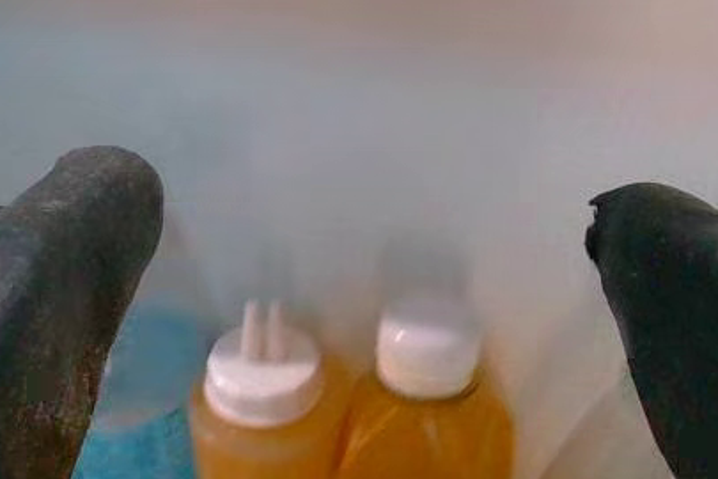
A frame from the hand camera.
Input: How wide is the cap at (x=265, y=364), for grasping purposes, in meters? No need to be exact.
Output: 0.04 m
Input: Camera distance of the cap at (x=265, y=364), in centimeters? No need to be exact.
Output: 23 cm
